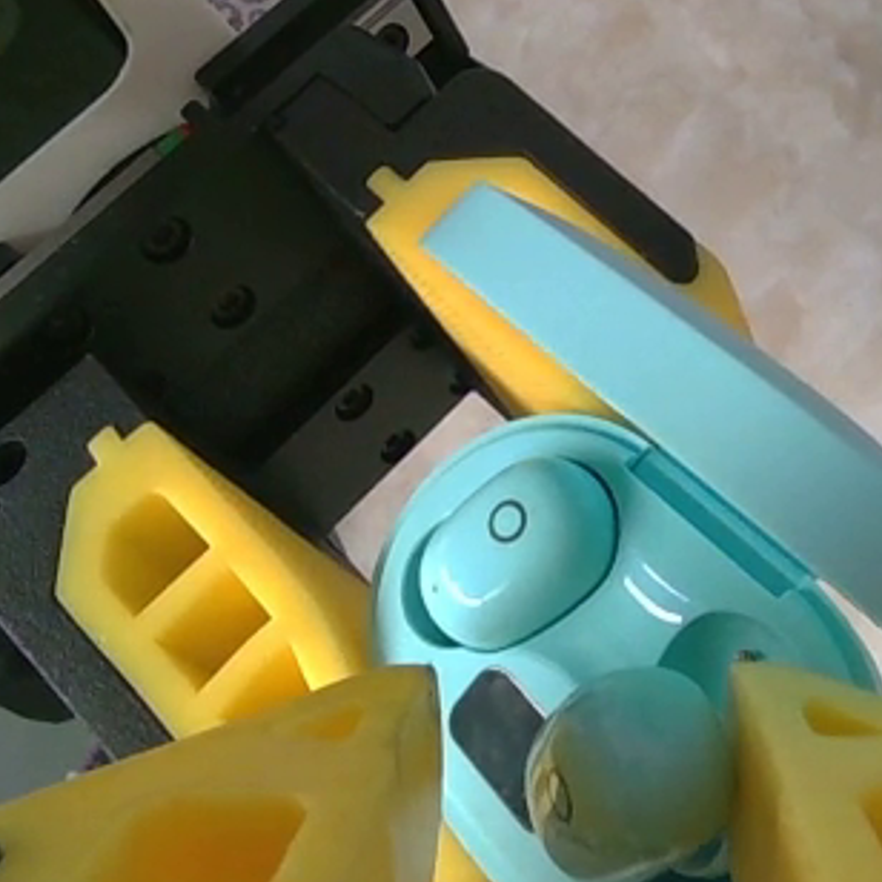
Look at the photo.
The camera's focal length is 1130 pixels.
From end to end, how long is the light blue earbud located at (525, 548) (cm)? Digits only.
1.9
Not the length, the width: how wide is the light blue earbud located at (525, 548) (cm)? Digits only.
1.4
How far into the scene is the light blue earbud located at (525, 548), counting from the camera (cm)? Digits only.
9.7
